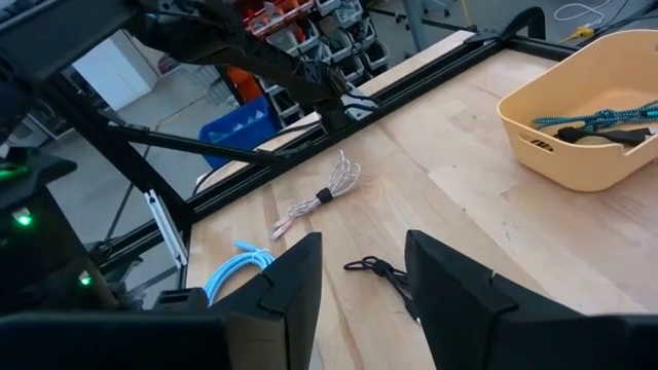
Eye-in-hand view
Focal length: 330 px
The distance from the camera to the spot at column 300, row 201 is 57.5 cm.
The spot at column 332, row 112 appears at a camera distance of 64.1 cm.
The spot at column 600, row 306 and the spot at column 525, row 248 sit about 8.0 cm from each other.
